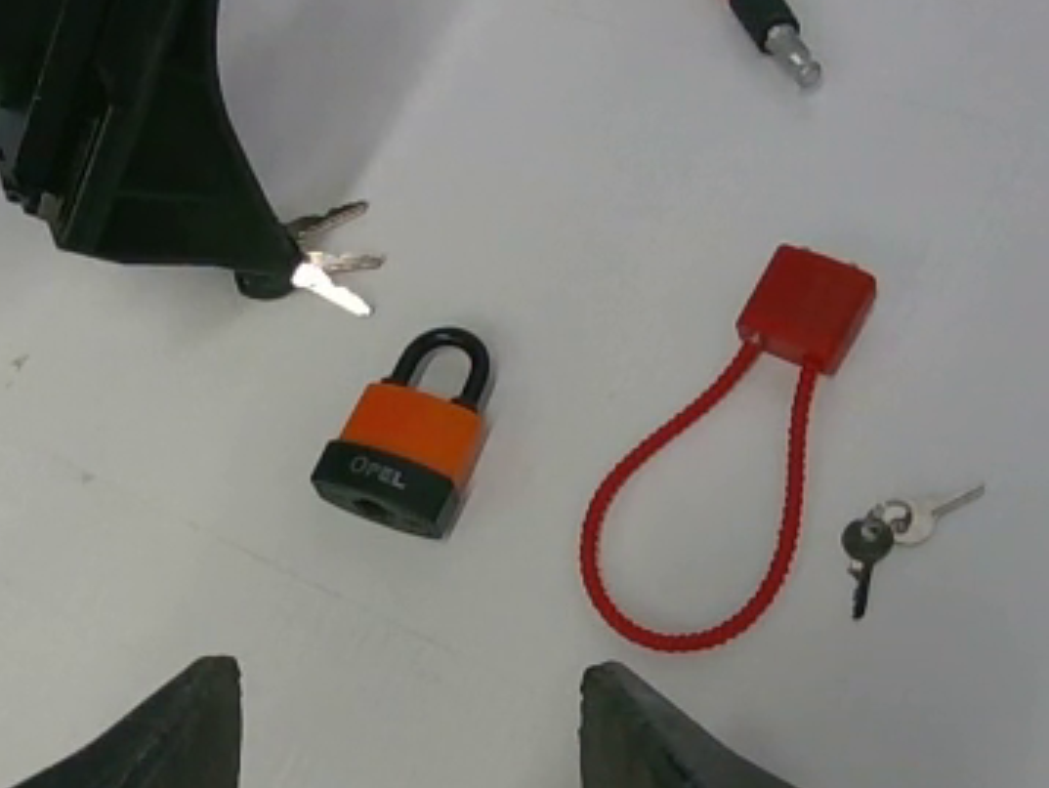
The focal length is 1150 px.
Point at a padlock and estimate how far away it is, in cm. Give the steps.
Location: (399, 461)
Opposite edges: (358, 403), (479, 448)
Size in the image = √((479 − 358)² + (448 − 403)²) = 129 px
Actual size ≈ 4.2 cm
Distance = focal length × actual size ÷ size in the image = 1150 × 4.2 ÷ 129 = 37.4 cm
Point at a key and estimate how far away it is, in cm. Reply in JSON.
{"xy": [868, 534], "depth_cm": 34.8}
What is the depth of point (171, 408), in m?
0.416
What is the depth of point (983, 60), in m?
0.396
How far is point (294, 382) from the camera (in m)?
0.409
